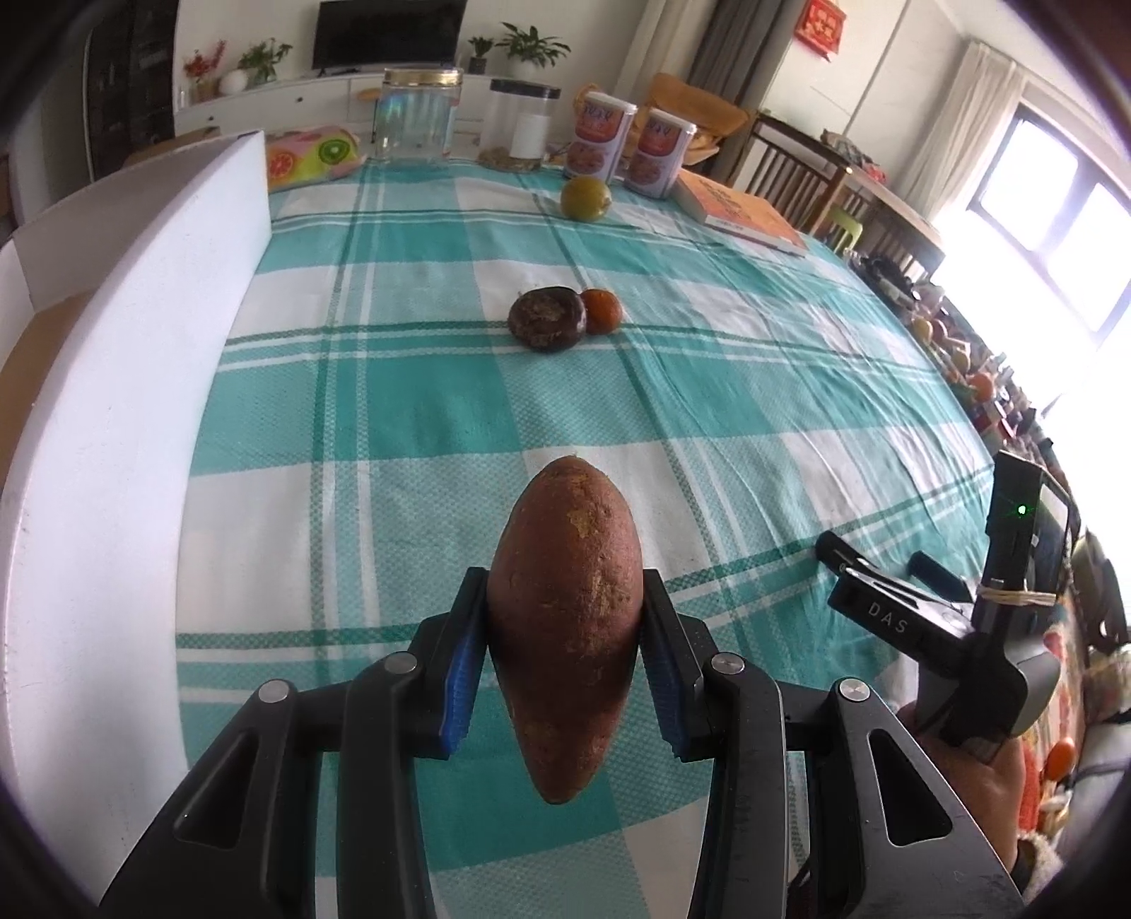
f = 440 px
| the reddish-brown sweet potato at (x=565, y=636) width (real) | 4 cm |
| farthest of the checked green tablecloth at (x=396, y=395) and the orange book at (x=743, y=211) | The orange book |
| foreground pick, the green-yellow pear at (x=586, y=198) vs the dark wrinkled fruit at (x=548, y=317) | The dark wrinkled fruit |
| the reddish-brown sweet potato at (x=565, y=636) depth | 9 cm |
